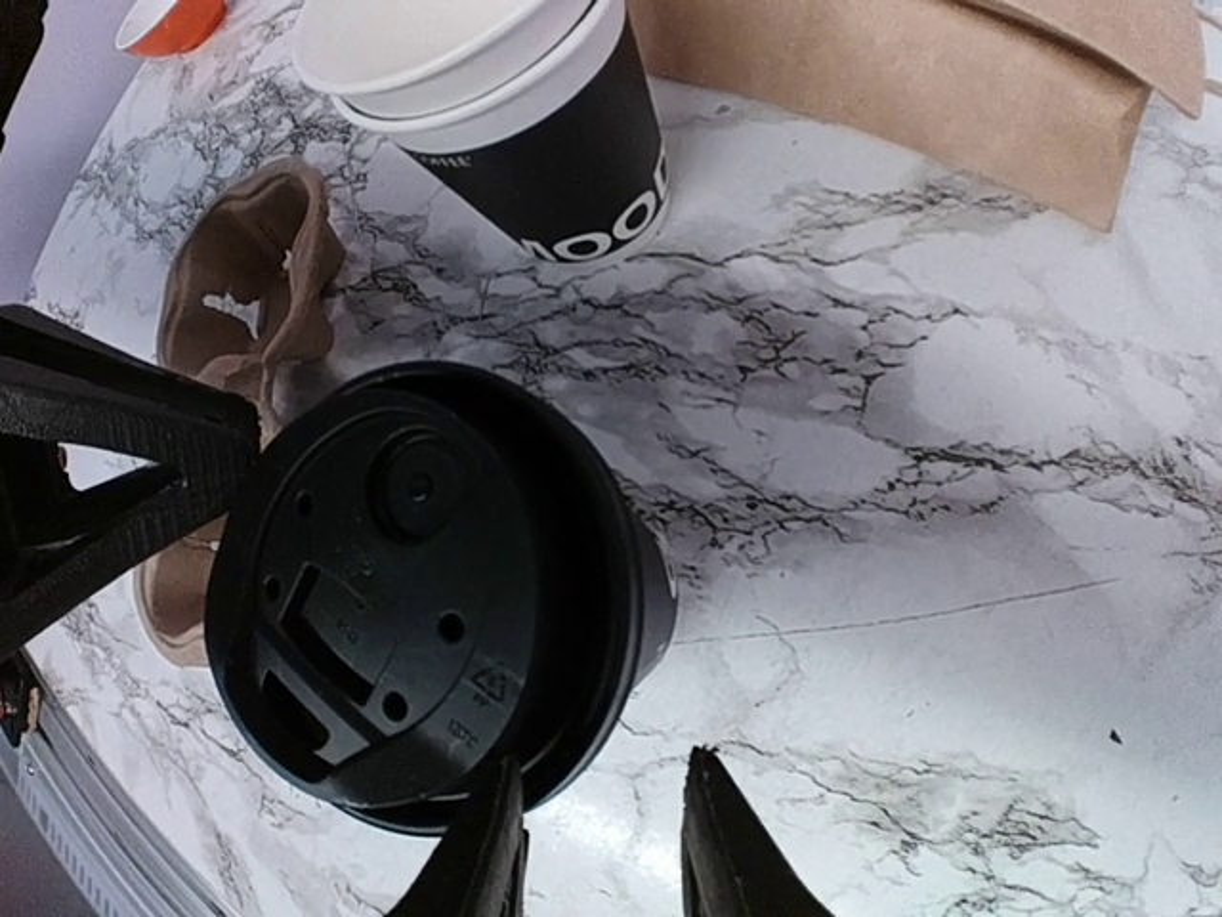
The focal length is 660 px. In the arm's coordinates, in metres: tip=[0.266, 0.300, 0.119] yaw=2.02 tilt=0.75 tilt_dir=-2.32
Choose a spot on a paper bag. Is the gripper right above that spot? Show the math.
Paper bag: at (1024, 94)
Spot straight below the gripper: (712, 695)
Gap right in the picture ≈ 0.130 m
Gap up in the picture ≈ 0.186 m
Picture right, in the arm's axes = (cos(yaw), sin(yaw)) = (cos(2.02), sin(2.02)) = (-0.434, 0.901)
Picture up, in the arm's axes = (-sin(yaw), cos(yaw)) = (-0.901, -0.434)
Move = gap right × picture right + gap up × picture up = 0.130 × (-0.434, 0.901) + 0.186 × (-0.901, -0.434) = (-0.224, 0.036) m
Goal = tip + move = (0.266, 0.300) + (-0.224, 0.036) = (0.042, 0.336) m
Length of the move = √((-0.224)² + 0.036²) = 0.227 m
Lined up (within 0.02 m)? 0.227 ≥ 0.02, so no
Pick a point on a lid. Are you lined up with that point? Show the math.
Lid: at (405, 58)
Spot straight below the gripper: (712, 695)
Gap right in the picture ≈ -0.037 m
Gap up in the picture ≈ 0.140 m
Picture right, in the arm's axes = (cos(yaw), sin(yaw)) = (cos(2.02), sin(2.02)) = (-0.434, 0.901)
Picture up, in the arm's axes = (-sin(yaw), cos(yaw)) = (-0.901, -0.434)
Move = gap right × picture right + gap up × picture up = -0.037 × (-0.434, 0.901) + 0.140 × (-0.901, -0.434) = (-0.110, -0.094) m
Goal = tip + move = (0.266, 0.300) + (-0.110, -0.094) = (0.156, 0.206) m
Length of the move = √((-0.110)² + (-0.094)²) = 0.145 m
Lined up (within 0.02 m)? 0.145 ≥ 0.02, so no
